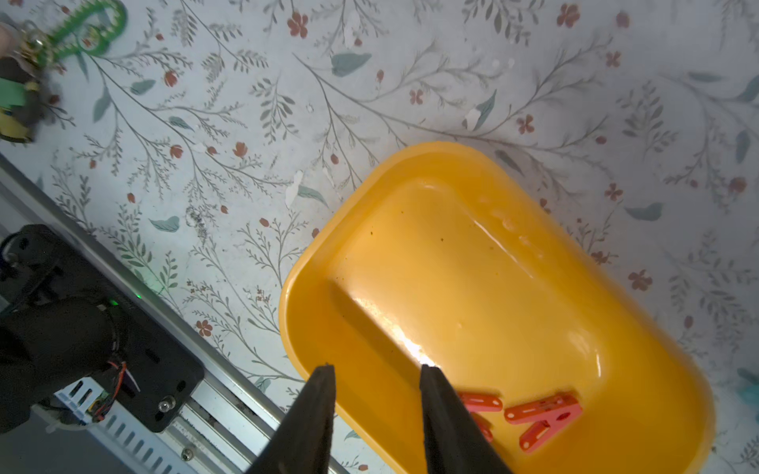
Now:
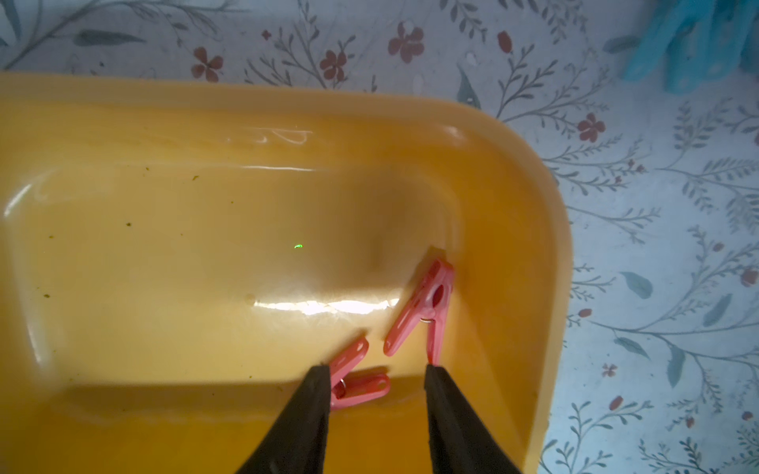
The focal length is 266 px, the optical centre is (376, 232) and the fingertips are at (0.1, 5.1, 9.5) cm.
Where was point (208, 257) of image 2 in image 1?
[461, 286]
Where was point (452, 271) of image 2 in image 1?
[580, 410]
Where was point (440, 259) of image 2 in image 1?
[576, 398]
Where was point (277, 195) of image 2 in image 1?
[519, 290]
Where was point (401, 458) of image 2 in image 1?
out of view
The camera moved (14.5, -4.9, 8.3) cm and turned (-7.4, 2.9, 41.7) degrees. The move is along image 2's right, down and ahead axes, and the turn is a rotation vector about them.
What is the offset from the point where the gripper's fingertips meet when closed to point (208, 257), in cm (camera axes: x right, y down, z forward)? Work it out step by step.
Same point in image 1: (461, 286)
Lens distortion: small
Corrected for the turn = (461, 286) rotated by (7.4, -2.9, -41.7) degrees = (449, 189)
Shift in x = 449 - 208 = 241 px
Pixels from centre = 449 - 376 = 73 px
Depth = (focal length * move right - pixels from centre * move ahead) / shift = (266 * 14.5 - 73 * 8.3) / 241 = (3857 - 605.9) / 241 = 3251.1 / 241 = 13.5 cm
Right of the camera = (x - centre x) * depth / focal length = (208 - 376) * 13.5 / 266 = -8.5 cm
Down from the camera = (y - centre y) * depth / focal length = (257 - 232) * 13.5 / 266 = 1.3 cm
Offset = (right, down, depth) - fingertips = (-8.5, 1.3, 13.5) - (0.1, 5.1, 9.5) = (-8.6, -3.8, 4.0) cm
Is that point where the fingertips would close? no
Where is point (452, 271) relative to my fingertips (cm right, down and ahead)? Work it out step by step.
Same point in image 1: (580, 410)
Lens distortion: small
Corrected for the turn = (580, 410) rotated by (7.4, -2.9, -41.7) degrees = (603, 203)
Shift in x = 603 - 452 = 151 px
Pixels from centre = 603 - 376 = 227 px
Depth = (focal length * move right - pixels from centre * move ahead) / shift = (266 * 14.5 - 227 * 8.3) / 151 = (3857 - 1884.1) / 151 = 1972.9 / 151 = 13.1 cm
Right of the camera = (x - centre x) * depth / focal length = (452 - 376) * 13.1 / 266 = 3.7 cm
Down from the camera = (y - centre y) * depth / focal length = (271 - 232) * 13.1 / 266 = 1.9 cm
Offset = (right, down, depth) - fingertips = (3.7, 1.9, 13.1) - (0.1, 5.1, 9.5) = (3.6, -3.2, 3.6) cm
Is that point where the fingertips would close? no
